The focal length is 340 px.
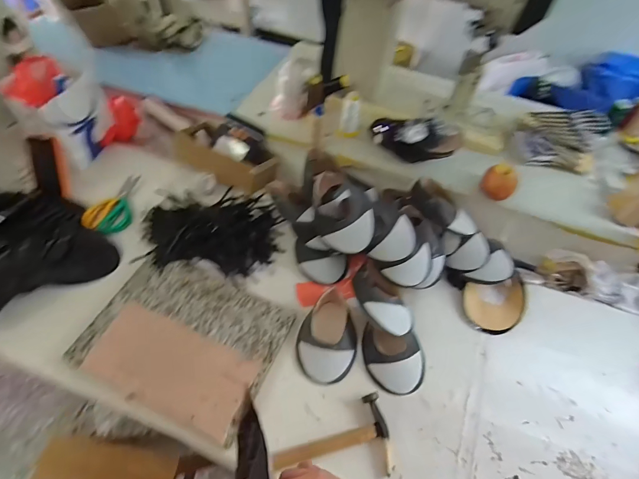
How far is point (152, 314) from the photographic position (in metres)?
0.735

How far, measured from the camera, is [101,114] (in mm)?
998

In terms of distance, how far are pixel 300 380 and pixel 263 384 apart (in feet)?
0.247

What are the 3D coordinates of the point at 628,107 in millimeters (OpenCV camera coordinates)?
(859, -367, 943)

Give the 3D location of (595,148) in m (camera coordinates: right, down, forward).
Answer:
(0.848, -0.278, 1.040)

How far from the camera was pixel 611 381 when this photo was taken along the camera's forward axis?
2.406ft

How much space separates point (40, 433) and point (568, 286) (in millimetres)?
1767

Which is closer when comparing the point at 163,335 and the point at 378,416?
the point at 378,416

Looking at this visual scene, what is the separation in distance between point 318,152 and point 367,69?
381 mm

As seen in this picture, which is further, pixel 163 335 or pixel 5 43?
pixel 5 43

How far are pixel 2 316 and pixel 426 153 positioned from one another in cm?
103.5

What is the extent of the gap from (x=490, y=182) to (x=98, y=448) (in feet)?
3.749

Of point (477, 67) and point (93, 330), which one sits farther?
point (477, 67)

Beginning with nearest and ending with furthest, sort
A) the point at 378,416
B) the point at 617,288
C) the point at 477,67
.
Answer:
1. the point at 378,416
2. the point at 617,288
3. the point at 477,67

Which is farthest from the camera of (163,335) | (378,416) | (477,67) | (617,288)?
(477,67)

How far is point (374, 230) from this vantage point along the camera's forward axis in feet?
2.488

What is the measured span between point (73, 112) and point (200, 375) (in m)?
0.748

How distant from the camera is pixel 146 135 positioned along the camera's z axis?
107.9 centimetres

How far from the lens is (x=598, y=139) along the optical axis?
1.032 m

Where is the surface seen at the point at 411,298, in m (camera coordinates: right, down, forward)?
(0.207, 0.132, 0.763)

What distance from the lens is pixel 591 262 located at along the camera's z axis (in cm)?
86.3

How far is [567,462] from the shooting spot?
654 millimetres

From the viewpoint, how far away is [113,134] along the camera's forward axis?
106.0 cm
